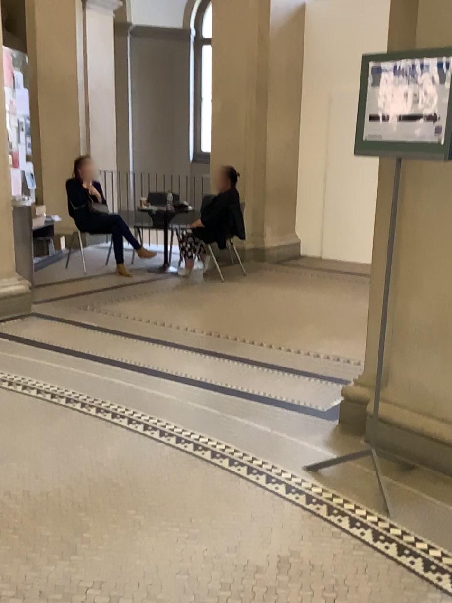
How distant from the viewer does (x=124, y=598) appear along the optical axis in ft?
8.02

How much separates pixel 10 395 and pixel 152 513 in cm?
166

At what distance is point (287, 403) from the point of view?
4.33 m

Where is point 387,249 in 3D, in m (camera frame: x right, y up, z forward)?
(0.78, 0.25, 3.67)

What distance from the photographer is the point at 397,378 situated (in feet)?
12.2

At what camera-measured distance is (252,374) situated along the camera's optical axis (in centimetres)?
483

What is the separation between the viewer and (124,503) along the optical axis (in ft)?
10.2

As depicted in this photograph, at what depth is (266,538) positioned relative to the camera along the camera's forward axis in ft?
9.37

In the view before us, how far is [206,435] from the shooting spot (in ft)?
12.7

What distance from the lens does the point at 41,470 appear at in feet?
11.2

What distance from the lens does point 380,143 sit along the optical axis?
305 centimetres

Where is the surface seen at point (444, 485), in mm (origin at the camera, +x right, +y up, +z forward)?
(970, -815, 3311)

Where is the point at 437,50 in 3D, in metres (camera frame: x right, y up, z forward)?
(0.89, 1.05, 3.23)
